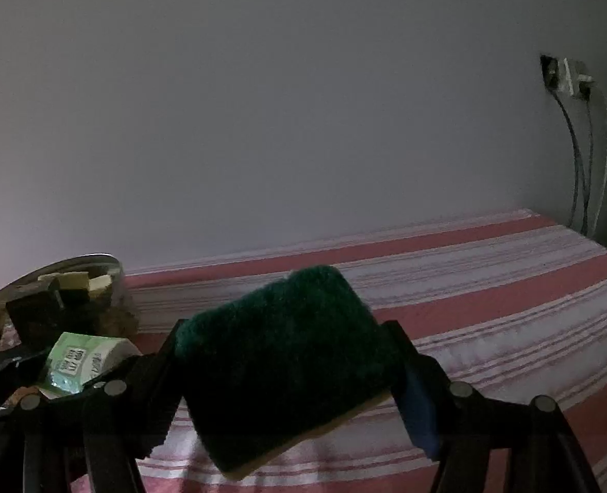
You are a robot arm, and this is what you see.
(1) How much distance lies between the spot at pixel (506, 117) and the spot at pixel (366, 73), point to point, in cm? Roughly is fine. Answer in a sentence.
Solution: The distance of the spot at pixel (506, 117) from the spot at pixel (366, 73) is about 29cm.
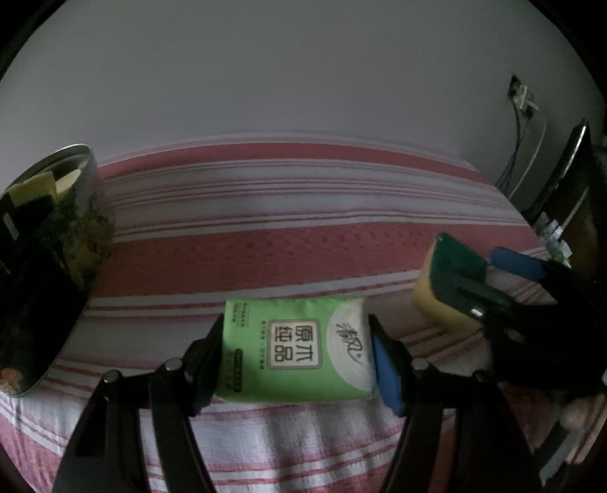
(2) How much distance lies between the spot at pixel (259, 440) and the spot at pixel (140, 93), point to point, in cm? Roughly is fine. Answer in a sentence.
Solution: The distance of the spot at pixel (259, 440) from the spot at pixel (140, 93) is about 41cm.
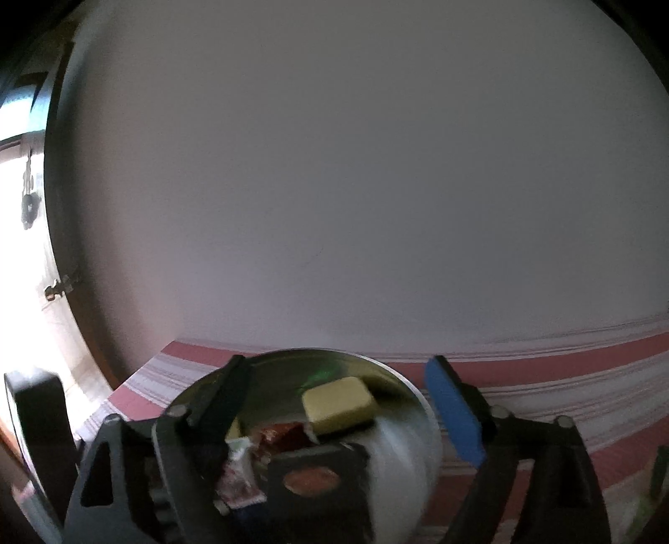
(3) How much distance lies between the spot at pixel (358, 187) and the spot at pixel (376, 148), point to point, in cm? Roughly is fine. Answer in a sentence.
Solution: The distance of the spot at pixel (358, 187) from the spot at pixel (376, 148) is about 6cm.
